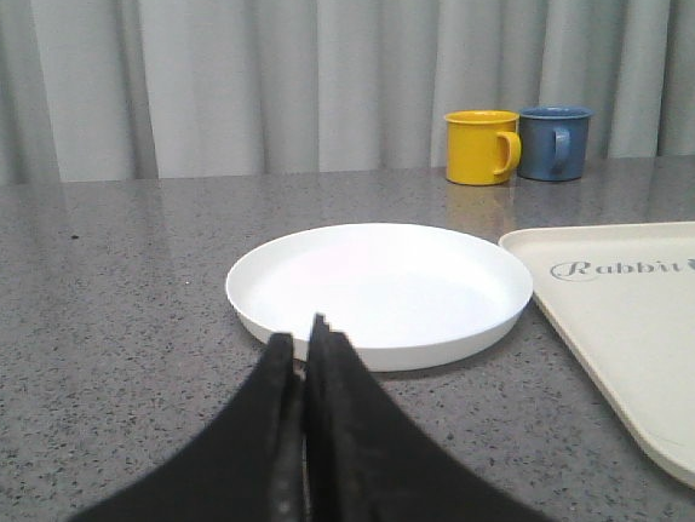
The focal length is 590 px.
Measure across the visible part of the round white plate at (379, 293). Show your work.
Physical size ≈ 17.2 cm
Opposite edges: (227, 297), (530, 297)
Size in the image = 530 - 227 = 303 px
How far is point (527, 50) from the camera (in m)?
0.680
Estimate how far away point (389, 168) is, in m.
0.726
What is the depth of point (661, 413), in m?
0.254
